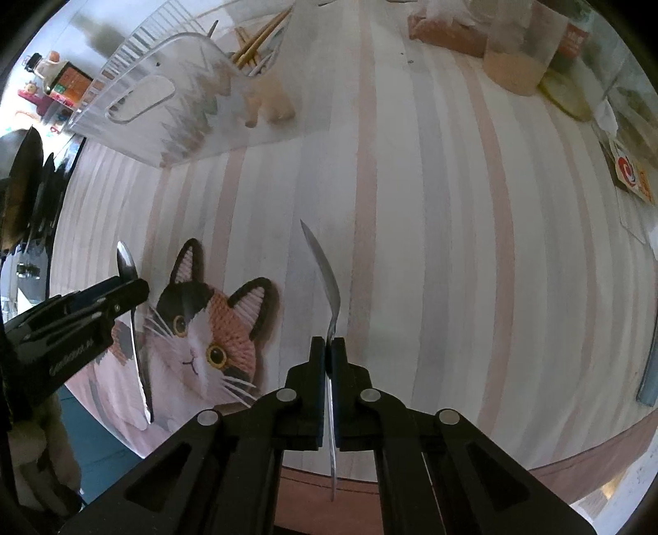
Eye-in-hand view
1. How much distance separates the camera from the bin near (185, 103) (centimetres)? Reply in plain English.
In this image, the depth of the bin near (185, 103) is roughly 9.7 centimetres.
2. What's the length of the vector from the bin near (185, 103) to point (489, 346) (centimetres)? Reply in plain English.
Taking depth into account, the bin near (185, 103) and point (489, 346) are 20.8 centimetres apart.
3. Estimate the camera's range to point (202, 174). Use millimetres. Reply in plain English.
The depth of point (202, 174) is 159 millimetres.
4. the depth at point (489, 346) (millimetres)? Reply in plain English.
From the viewpoint of this photo, point (489, 346) is 110 millimetres away.
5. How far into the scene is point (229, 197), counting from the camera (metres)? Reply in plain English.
Relative to the camera, point (229, 197) sits at a depth of 0.151 metres.
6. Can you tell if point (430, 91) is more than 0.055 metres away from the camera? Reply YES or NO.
YES
